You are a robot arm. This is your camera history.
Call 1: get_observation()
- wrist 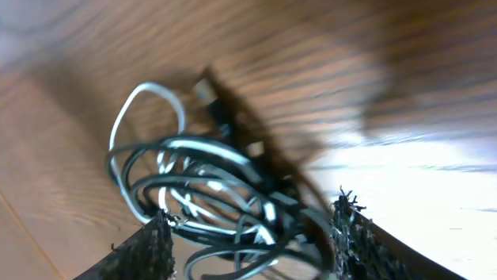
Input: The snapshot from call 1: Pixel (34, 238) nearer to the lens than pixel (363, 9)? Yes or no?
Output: no
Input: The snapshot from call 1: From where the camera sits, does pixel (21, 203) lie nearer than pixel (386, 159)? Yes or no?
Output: no
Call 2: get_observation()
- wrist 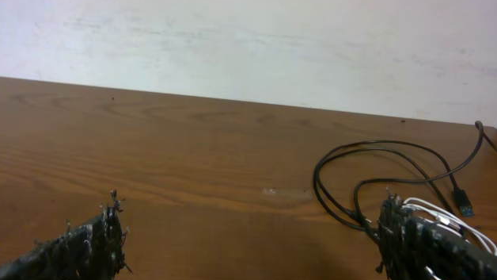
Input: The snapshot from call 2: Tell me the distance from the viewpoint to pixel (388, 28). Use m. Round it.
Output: 0.51
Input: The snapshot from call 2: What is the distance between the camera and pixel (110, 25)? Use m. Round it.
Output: 0.54
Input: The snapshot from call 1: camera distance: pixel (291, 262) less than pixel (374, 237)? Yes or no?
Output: no
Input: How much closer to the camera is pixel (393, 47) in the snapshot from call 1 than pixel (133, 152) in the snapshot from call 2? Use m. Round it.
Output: 0.31
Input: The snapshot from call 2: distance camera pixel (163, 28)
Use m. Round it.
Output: 0.54
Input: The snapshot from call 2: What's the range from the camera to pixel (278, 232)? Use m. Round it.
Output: 0.30
